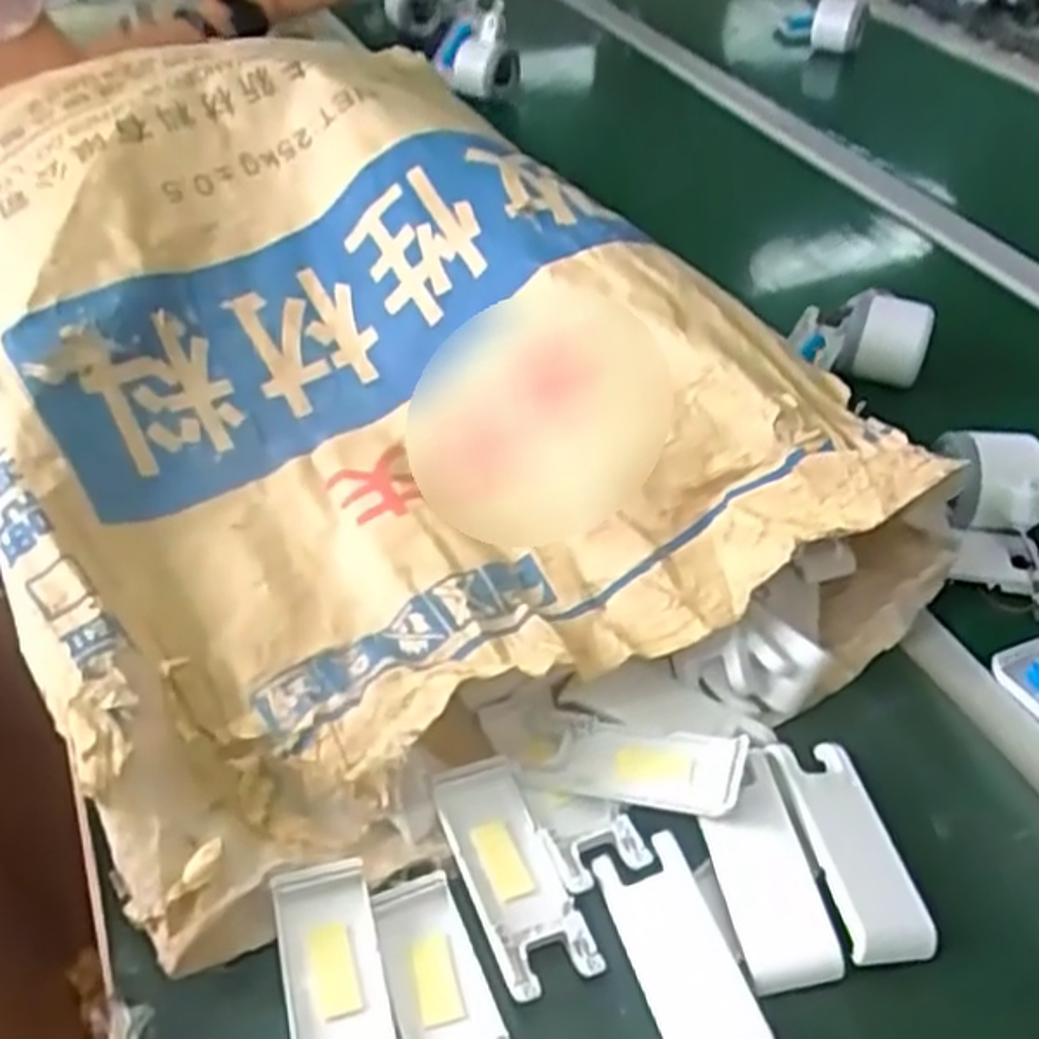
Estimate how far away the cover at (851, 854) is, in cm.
44.5
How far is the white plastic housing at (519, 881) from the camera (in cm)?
44.0
